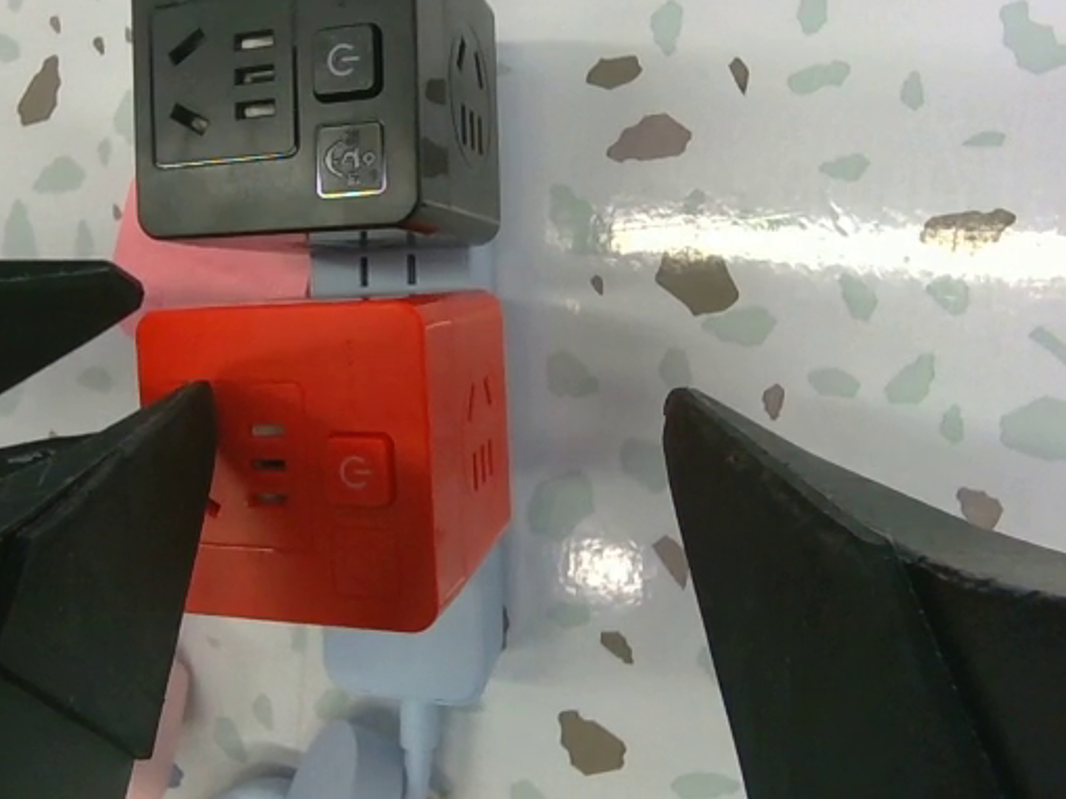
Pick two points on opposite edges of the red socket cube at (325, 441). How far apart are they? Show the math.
Real size ~ 5.9 cm
Edges: (318, 302), (335, 627)
Size in the image = sqrt((335 - 318)**2 + (627 - 302)**2) = 325 px
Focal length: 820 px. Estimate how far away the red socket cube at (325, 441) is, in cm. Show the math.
Depth = focal length * real size / size in the image = 820 * 5.9 / 325 = 14.9 cm
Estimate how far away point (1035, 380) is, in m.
0.189
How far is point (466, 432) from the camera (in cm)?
16.3
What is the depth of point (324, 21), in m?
0.146
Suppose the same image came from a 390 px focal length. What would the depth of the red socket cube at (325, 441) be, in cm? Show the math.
Depth = focal length * real size / size in the image = 390 * 5.9 / 325 = 7.1 cm
